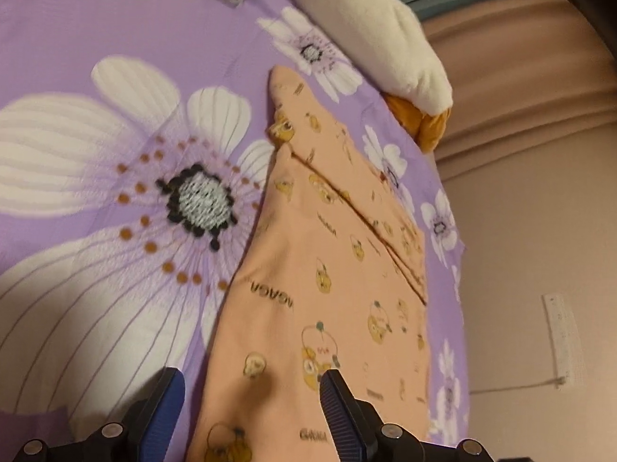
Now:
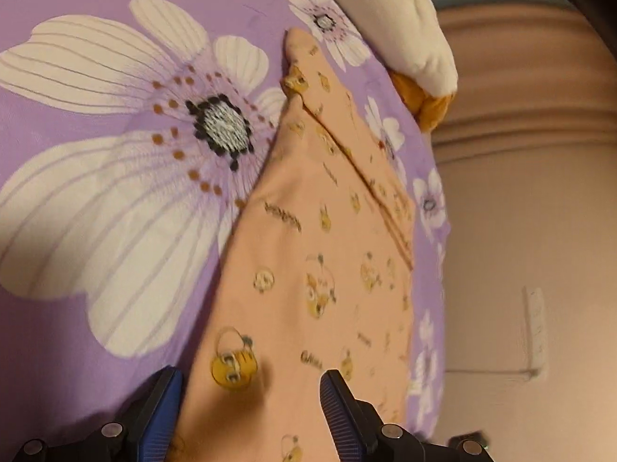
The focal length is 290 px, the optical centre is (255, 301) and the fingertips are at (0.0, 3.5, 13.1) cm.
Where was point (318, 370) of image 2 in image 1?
[321, 442]
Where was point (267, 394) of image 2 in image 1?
out of view
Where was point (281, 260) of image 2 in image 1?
[273, 340]
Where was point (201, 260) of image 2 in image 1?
[183, 359]
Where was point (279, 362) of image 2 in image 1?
[276, 444]
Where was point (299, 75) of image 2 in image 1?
[284, 120]
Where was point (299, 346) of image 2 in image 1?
[297, 424]
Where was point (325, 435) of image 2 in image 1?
out of view
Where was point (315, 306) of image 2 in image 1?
[315, 377]
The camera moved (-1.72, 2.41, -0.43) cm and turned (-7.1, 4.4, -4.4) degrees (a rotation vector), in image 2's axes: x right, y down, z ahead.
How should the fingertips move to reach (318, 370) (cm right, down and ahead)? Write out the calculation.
In image 1: (321, 442)
Lens distortion: too large to triangulate
Depth ≈ 16.8 cm
Right of the camera ≈ 3.8 cm
Down from the camera ≈ 4.2 cm
From the fingertips = (right, down, depth) - fingertips = (3.8, 4.2, 16.8) - (0.0, 3.5, 13.1) = (3.8, 0.7, 3.7) cm
If I closed now, would that point be between the fingertips? no
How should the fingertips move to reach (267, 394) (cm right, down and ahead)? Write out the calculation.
In image 1: out of view, so can't triangulate
Depth ≈ 13.2 cm
Right of the camera ≈ 0.6 cm
Down from the camera ≈ 4.4 cm
From the fingertips = (right, down, depth) - fingertips = (0.6, 4.4, 13.2) - (0.0, 3.5, 13.1) = (0.6, 0.9, 0.1) cm
If I closed now, would that point be between the fingertips? yes
